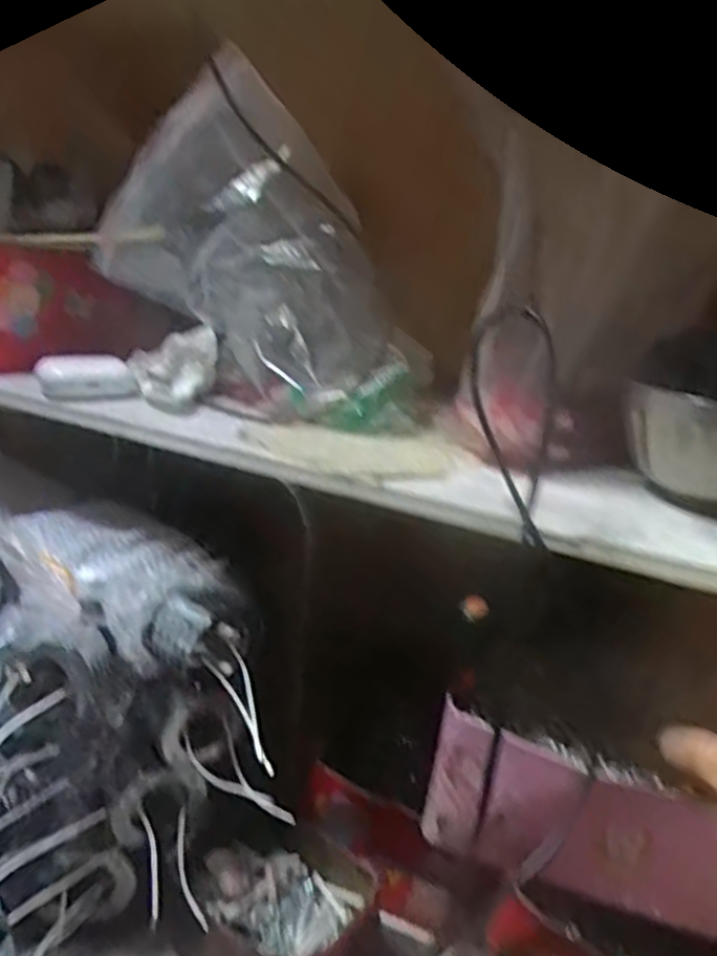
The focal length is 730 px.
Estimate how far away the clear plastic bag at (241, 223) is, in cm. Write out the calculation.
Endpoints: (143, 143), (387, 351)
Real size: about 20.6 cm
Apparent size = sqrt((387 - 143)^2 + (351 - 143)^2) = 321 px
Distance from the camera = focal length * real size / apparent size = 730 * 20.6 / 321 = 46.8 cm
